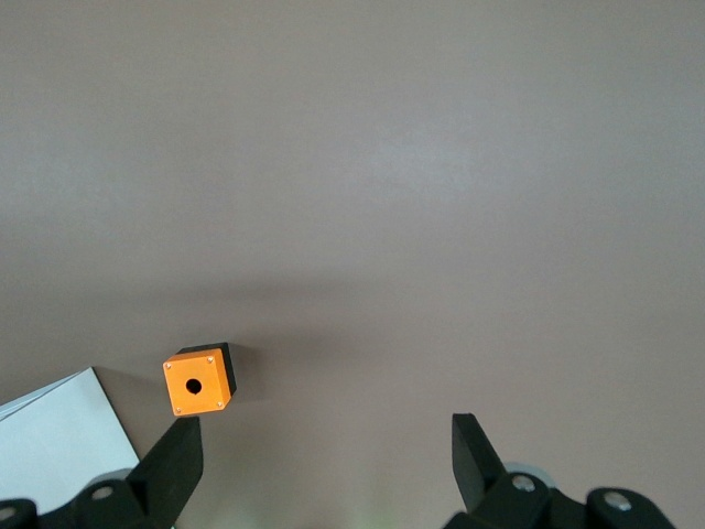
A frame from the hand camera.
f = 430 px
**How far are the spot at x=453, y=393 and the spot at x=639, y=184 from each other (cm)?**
40.2 cm.

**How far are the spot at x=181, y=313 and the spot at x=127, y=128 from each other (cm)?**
27.4 cm.

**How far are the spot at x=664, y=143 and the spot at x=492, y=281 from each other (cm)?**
30.4 cm.

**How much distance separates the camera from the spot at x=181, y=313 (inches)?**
24.8 in.

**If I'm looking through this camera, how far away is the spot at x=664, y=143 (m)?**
0.590 m.

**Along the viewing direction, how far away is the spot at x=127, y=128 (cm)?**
59.6 cm.

